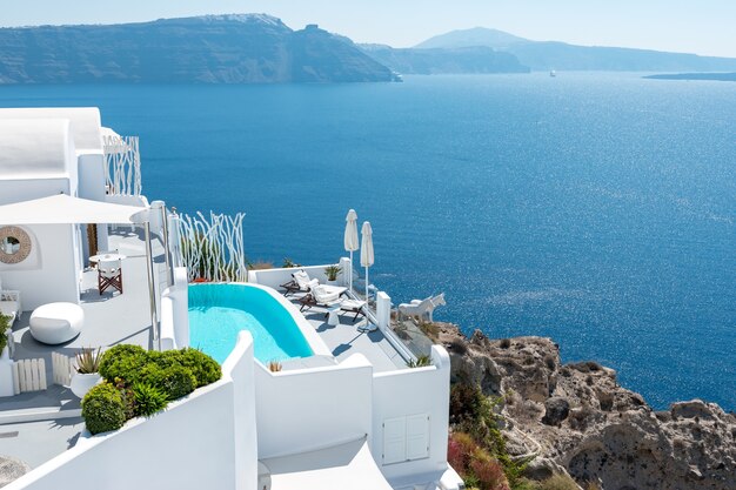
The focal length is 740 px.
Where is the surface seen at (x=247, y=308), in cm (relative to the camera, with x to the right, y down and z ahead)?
(-294, 155, 1811)

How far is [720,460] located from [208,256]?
14388 millimetres

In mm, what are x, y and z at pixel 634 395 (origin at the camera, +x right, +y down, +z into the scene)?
(7991, 4516, 22281)

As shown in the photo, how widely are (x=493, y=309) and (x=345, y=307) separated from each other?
25.7 metres

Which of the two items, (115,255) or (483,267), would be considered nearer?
(115,255)

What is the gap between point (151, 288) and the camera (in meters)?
12.4

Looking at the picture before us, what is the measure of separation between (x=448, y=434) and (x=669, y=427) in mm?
7635

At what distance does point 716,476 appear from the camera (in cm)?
1920

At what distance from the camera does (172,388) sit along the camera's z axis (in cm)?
873

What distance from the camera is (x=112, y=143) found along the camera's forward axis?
21281 millimetres

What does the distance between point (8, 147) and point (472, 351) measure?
1183 cm

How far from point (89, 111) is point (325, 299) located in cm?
845

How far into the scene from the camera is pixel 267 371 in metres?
12.6

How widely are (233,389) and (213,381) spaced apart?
0.30 meters

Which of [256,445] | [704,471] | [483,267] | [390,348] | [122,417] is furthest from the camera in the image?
[483,267]

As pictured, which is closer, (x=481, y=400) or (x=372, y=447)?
(x=372, y=447)

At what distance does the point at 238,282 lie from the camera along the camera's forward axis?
61.5 feet

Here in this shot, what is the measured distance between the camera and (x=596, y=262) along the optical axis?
50.8m

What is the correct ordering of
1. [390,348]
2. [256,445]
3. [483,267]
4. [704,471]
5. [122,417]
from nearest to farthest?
[122,417] < [256,445] < [390,348] < [704,471] < [483,267]

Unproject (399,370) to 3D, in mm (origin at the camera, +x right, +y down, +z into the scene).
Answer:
(586, 2368, 13977)

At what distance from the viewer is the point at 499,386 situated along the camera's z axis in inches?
775

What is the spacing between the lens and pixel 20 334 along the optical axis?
12.9m

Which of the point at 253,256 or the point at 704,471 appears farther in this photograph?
the point at 253,256
